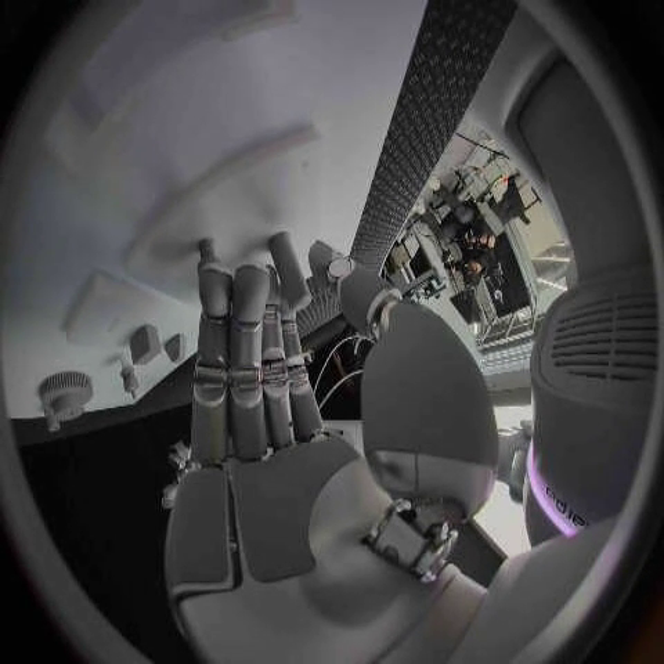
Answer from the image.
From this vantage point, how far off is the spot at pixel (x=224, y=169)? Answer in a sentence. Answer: The z-distance from the camera to the spot at pixel (x=224, y=169) is 6.3 cm.
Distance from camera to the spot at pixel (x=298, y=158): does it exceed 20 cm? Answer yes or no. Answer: No.
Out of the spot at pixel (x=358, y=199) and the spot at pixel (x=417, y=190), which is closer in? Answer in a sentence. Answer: The spot at pixel (x=358, y=199) and the spot at pixel (x=417, y=190) differ in depth, and the closer of them is the spot at pixel (x=358, y=199).
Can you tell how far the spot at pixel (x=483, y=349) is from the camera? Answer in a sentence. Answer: Measured from the camera, the spot at pixel (x=483, y=349) is 242.2 cm away.
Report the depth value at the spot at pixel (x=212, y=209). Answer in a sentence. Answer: Along the camera's viewing axis, the spot at pixel (x=212, y=209) is 7.5 cm out.
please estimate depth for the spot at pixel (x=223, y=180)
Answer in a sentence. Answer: The camera sees the spot at pixel (x=223, y=180) at a depth of 6.7 cm.
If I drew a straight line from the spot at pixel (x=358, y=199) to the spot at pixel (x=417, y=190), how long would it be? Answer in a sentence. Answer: The 3D distance between the spot at pixel (x=358, y=199) and the spot at pixel (x=417, y=190) comes to 10.0 cm.
